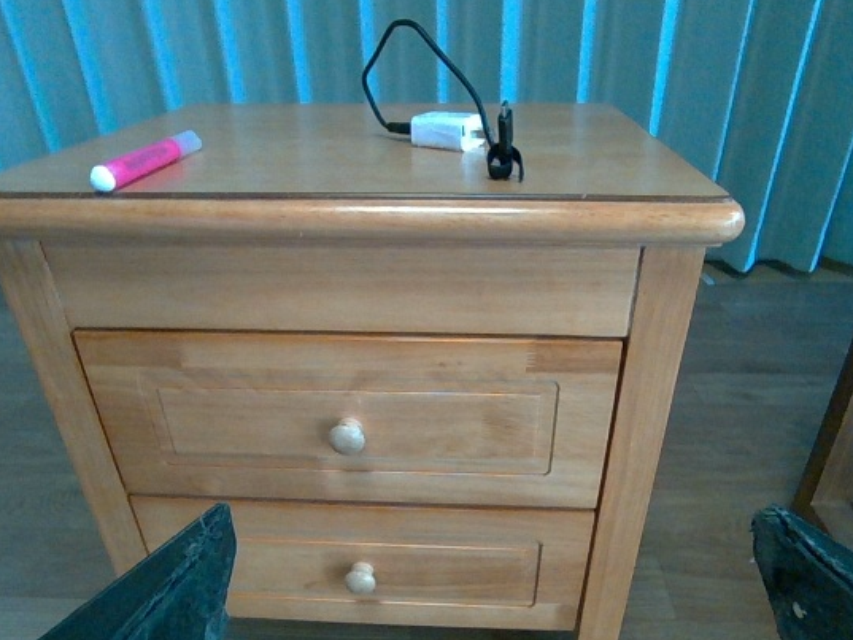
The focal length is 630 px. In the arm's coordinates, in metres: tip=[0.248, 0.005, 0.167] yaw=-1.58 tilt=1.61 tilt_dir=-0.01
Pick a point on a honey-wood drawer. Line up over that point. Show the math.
Honey-wood drawer: pixel (488, 289)
Where the gripper would land: below the image
Offset right in the image ≈ 0.023 m
Offset up in the image ≈ 0.295 m
Image right, in the arm's axes = (cos(yaw), sin(yaw)) = (cos(-1.58), sin(-1.58)) = (-0.009, -1.000)
Image up, in the arm's axes = (-sin(yaw), cos(yaw)) = (1.000, -0.009)
Move = offset right × image right + offset up × image up = 0.023 × (-0.009, -1.000) + 0.295 × (1.000, -0.009) = (0.295, -0.026) m
New position = tip + move = (0.248, 0.005) + (0.295, -0.026) = (0.543, -0.021) m
Length of the move = √(0.295² + (-0.026)²) = 0.296 m
Lined up before moving (within 0.02 m)? 0.296 ≥ 0.02, so no
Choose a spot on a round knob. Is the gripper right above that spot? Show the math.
Round knob: pixel (361, 583)
Where the gripper would land: below the image
Offset right in the image ≈ -0.078 m
Offset up in the image ≈ 0.303 m
Image right, in the arm's axes = (cos(yaw), sin(yaw)) = (cos(-1.58), sin(-1.58)) = (-0.009, -1.000)
Image up, in the arm's axes = (-sin(yaw), cos(yaw)) = (1.000, -0.009)
Move = offset right × image right + offset up × image up = -0.078 × (-0.009, -1.000) + 0.303 × (1.000, -0.009) = (0.304, 0.075) m
New position = tip + move = (0.248, 0.005) + (0.304, 0.075) = (0.552, 0.080) m
Length of the move = √(0.304² + 0.075²) = 0.313 m
Lined up (within 0.02 m)? 0.313 ≥ 0.02, so no
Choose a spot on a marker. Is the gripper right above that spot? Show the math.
Marker: pixel (129, 167)
Where the gripper would land: below the image
Offset right in the image ≈ -0.199 m
Offset up in the image ≈ 0.328 m
Image right, in the arm's axes = (cos(yaw), sin(yaw)) = (cos(-1.58), sin(-1.58)) = (-0.009, -1.000)
Image up, in the arm's axes = (-sin(yaw), cos(yaw)) = (1.000, -0.009)
Move = offset right × image right + offset up × image up = -0.199 × (-0.009, -1.000) + 0.328 × (1.000, -0.009) = (0.330, 0.196) m
New position = tip + move = (0.248, 0.005) + (0.330, 0.196) = (0.578, 0.201) m
Length of the move = √(0.330² + 0.196²) = 0.384 m
Lined up (within 0.02 m)? 0.384 ≥ 0.02, so no
